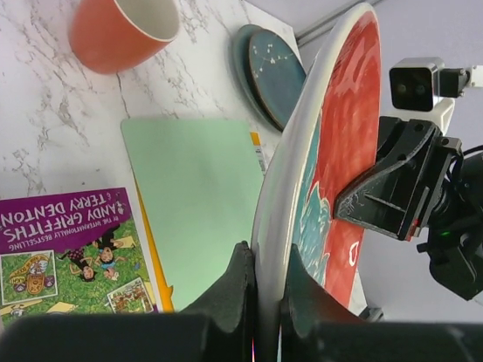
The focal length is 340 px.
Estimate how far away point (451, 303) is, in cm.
78.7
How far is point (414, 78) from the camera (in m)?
0.298
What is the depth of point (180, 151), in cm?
44.7
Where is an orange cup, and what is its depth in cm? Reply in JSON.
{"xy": [123, 27], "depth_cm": 31.3}
